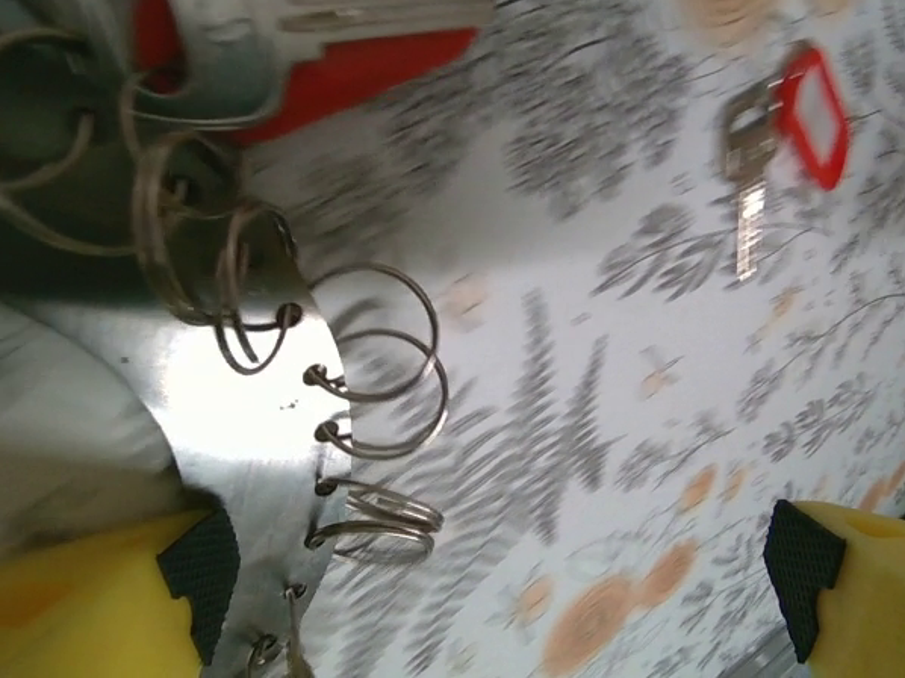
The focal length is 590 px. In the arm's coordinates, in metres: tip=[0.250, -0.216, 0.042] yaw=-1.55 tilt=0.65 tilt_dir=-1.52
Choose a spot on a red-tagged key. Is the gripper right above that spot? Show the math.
Red-tagged key: pixel (351, 73)
Going straight down, the gripper lands at: (408, 442)
Gap right in the image ≈ -0.008 m
Gap up in the image ≈ 0.068 m
Image right, in the arm's axes = (cos(yaw), sin(yaw)) = (cos(-1.55), sin(-1.55)) = (0.021, -1.000)
Image up, in the arm's axes = (-sin(yaw), cos(yaw)) = (1.000, 0.021)
Move = gap right × image right + gap up × image up = -0.008 × (0.021, -1.000) + 0.068 × (1.000, 0.021) = (0.068, 0.009) m
New position = tip + move = (0.250, -0.216) + (0.068, 0.009) = (0.318, -0.207) m
Length of the move = √(0.068² + 0.009²) = 0.069 m
Lined up (within 0.02 m)? 0.069 ≥ 0.02, so no
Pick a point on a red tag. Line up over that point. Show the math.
Red tag: pixel (811, 118)
Going straight down, the gripper lands at: (408, 442)
Gap right in the image ≈ 0.122 m
Gap up in the image ≈ 0.050 m
Image right, in the arm's axes = (cos(yaw), sin(yaw)) = (cos(-1.55), sin(-1.55)) = (0.021, -1.000)
Image up, in the arm's axes = (-sin(yaw), cos(yaw)) = (1.000, 0.021)
Move = gap right × image right + gap up × image up = 0.122 × (0.021, -1.000) + 0.050 × (1.000, 0.021) = (0.053, -0.121) m
New position = tip + move = (0.250, -0.216) + (0.053, -0.121) = (0.303, -0.337) m
Length of the move = √(0.053² + (-0.121)²) = 0.132 m
Lined up before the move (within 0.02 m)? 0.132 ≥ 0.02, so no
